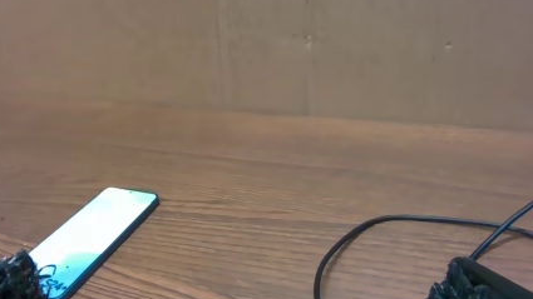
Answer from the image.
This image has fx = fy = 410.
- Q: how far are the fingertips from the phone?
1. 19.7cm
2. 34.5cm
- 2.
